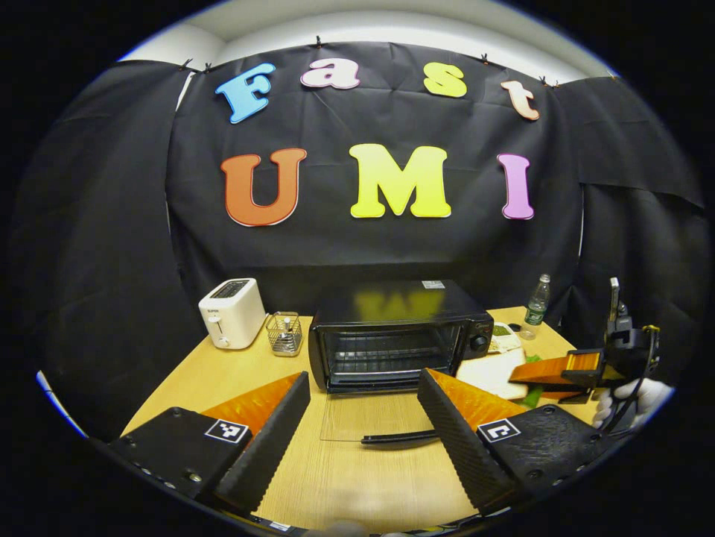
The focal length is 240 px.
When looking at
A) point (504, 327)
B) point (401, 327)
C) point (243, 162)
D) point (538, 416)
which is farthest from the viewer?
point (243, 162)

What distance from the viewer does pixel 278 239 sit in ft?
2.415

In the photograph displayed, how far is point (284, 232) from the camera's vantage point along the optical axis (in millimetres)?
734

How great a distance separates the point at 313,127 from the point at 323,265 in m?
0.538

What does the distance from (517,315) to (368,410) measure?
1.994 ft

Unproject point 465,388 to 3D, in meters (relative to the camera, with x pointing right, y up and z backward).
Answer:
(0.060, -0.076, -0.107)

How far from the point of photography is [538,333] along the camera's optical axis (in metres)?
0.537

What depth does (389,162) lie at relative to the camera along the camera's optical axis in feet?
2.310

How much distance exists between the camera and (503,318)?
0.648 meters

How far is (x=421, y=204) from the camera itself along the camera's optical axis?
29.20 inches

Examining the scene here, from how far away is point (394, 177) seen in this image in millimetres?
718

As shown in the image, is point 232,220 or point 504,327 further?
point 232,220

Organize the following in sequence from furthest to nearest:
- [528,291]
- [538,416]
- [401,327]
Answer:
[528,291], [401,327], [538,416]

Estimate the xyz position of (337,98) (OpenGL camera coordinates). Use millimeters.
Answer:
(-76, 676, -630)

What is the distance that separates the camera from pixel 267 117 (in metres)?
0.635

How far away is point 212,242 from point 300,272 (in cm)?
35.1

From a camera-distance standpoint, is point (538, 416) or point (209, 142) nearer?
point (538, 416)

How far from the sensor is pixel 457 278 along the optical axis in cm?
77.4

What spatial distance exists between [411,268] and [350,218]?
0.267m

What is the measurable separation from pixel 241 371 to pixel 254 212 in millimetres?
546

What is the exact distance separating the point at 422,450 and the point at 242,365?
0.448m

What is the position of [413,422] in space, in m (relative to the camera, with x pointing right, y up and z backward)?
(0.099, -0.313, -0.334)

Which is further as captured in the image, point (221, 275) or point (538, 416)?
point (221, 275)
